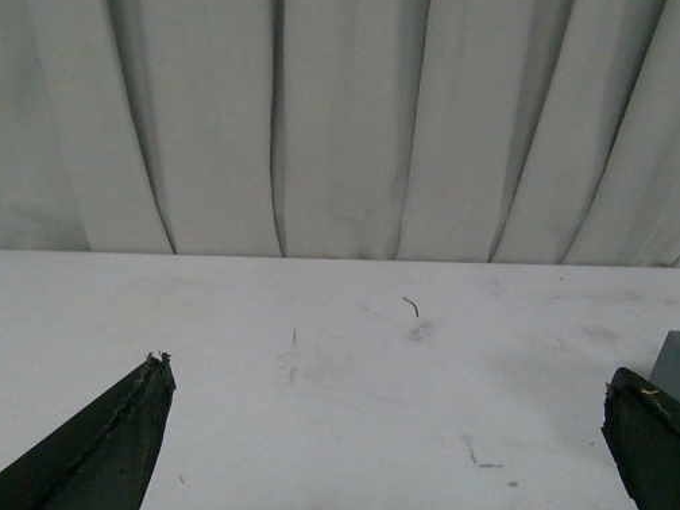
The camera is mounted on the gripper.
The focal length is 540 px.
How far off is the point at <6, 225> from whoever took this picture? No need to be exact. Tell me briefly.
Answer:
0.60 meters or so.
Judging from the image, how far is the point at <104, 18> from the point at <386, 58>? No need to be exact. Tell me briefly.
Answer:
I'd say 0.24 meters.
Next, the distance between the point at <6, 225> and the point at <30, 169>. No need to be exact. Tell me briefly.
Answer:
Best guess: 0.09 meters.
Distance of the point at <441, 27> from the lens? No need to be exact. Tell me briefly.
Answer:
Its depth is about 0.46 meters.
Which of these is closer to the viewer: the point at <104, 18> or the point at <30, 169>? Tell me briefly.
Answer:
The point at <104, 18>, I think.
